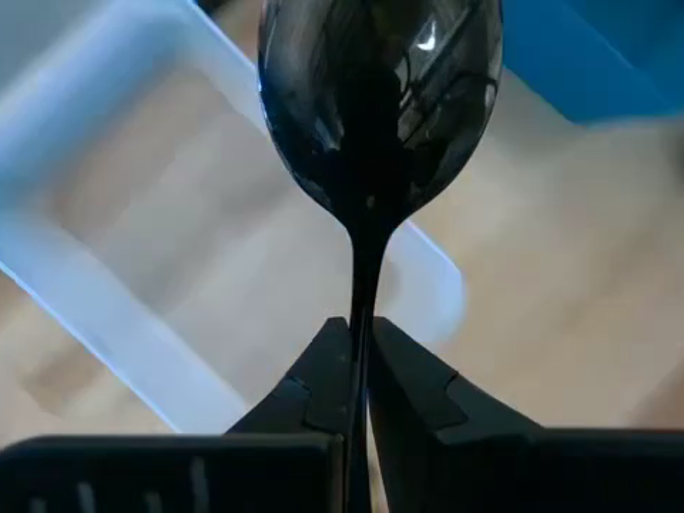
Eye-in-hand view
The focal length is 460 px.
Is the black spoon at x=376, y=106 or the spot at x=250, y=386 the nearer one?
The black spoon at x=376, y=106.

Is the spot at x=586, y=337 or the spot at x=104, y=47 the nearer one?
The spot at x=104, y=47.

Give me the direct distance from the spot at x=104, y=47 to the black spoon at x=376, y=106. No need to be exact.
~187 millimeters.

From this vantage point, how far off is the spot at x=116, y=272? No need to be exact.
~234 millimeters.

